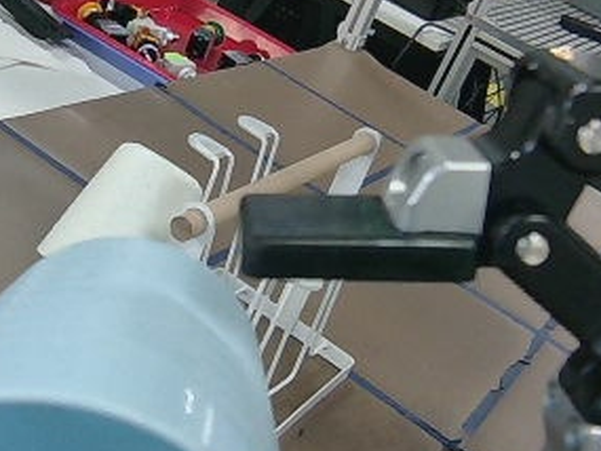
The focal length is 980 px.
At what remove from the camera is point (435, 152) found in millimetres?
155

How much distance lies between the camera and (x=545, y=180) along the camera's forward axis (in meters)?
0.152

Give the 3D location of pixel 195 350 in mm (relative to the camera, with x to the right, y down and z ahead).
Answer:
(-17, 20, 157)

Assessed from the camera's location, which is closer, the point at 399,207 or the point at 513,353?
the point at 399,207

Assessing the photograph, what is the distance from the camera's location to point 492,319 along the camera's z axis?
0.912 meters

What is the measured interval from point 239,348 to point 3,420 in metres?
0.048

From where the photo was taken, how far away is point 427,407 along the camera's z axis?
29.65 inches

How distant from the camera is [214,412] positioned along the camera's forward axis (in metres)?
0.142

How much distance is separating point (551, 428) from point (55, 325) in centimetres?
8.8

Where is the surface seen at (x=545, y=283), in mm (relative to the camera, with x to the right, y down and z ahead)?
(37, 9, 154)

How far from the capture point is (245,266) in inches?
5.95

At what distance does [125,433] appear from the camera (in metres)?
0.190

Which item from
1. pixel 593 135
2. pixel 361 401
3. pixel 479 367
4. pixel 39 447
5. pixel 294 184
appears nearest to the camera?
pixel 593 135

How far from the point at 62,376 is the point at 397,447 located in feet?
1.934

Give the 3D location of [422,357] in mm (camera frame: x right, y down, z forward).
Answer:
(99, 107, 810)

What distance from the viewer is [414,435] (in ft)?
2.351

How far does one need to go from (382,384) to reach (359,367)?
2.2cm

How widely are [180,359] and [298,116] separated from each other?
1.001m

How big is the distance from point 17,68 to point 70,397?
42.10 inches

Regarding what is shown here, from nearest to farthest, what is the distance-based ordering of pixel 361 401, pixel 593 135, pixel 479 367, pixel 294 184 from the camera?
pixel 593 135 → pixel 294 184 → pixel 361 401 → pixel 479 367

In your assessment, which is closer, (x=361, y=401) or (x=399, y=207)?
(x=399, y=207)

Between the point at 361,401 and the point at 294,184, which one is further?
the point at 361,401

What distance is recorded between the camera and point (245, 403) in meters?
0.156
